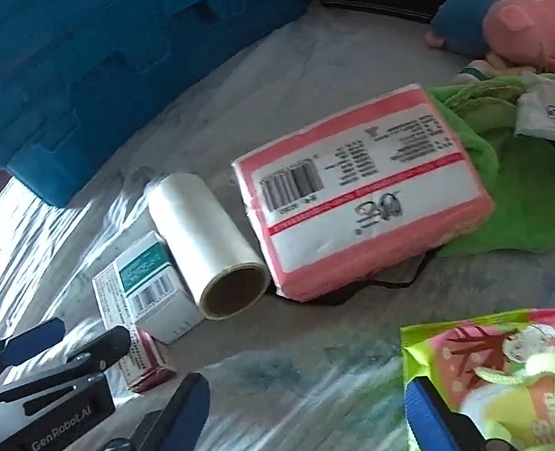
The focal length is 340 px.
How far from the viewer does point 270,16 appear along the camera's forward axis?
434mm

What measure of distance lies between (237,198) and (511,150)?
0.706ft

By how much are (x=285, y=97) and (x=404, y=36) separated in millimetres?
211

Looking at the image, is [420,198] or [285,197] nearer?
[420,198]

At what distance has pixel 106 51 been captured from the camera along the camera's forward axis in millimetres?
253

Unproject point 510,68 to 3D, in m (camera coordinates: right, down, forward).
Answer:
(0.215, -0.166, 0.249)

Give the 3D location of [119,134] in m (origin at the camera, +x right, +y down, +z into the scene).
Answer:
(-0.177, -0.109, 0.349)

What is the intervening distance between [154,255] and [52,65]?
19.8cm

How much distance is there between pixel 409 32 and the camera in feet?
1.298

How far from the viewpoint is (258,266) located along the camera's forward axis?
18.1cm

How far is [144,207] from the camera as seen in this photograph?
0.274 m

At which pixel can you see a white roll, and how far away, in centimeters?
[208,246], 18.3 centimeters

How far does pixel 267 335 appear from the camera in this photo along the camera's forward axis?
18.4cm

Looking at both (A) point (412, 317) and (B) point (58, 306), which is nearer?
(A) point (412, 317)

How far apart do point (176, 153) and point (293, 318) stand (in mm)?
205

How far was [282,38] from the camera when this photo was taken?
0.440 meters

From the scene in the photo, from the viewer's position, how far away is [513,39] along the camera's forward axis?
229mm

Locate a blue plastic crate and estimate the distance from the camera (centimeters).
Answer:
[83,43], 23.1 centimeters

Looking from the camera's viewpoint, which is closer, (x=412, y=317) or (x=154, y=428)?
(x=154, y=428)

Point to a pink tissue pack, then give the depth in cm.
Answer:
[355,193], 15.5 cm

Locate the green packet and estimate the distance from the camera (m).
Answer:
(466, 360), 0.130 m
